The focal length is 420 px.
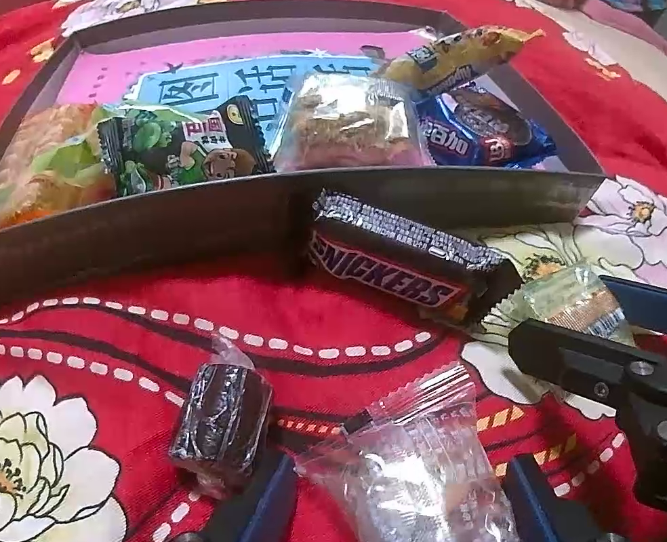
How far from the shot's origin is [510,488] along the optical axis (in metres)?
0.09

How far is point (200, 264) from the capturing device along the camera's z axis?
0.496 ft

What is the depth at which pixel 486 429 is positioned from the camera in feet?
0.39

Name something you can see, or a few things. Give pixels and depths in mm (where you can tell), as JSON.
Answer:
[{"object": "dark wrapped cake", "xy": [224, 423], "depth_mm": 101}, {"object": "grey tray", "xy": [143, 240], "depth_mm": 141}, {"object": "clear crinkly packet", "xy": [428, 525]}]

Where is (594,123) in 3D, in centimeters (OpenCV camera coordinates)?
(20.3, -13.3, 28.1)

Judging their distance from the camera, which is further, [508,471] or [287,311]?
[287,311]

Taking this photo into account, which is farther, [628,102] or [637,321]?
[628,102]

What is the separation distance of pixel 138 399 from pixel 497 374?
11.9 centimetres

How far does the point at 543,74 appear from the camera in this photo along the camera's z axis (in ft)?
0.98

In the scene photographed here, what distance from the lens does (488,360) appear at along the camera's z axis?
0.450 ft

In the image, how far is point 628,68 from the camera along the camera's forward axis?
0.52 m

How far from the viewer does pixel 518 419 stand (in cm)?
12.0

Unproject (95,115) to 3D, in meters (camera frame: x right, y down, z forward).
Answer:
(-0.116, -0.079, 0.169)

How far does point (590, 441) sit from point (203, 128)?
0.593ft

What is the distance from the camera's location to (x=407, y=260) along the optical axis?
0.14 m

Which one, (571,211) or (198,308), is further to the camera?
(571,211)

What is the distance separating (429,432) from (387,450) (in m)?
0.01

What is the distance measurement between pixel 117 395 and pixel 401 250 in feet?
0.34
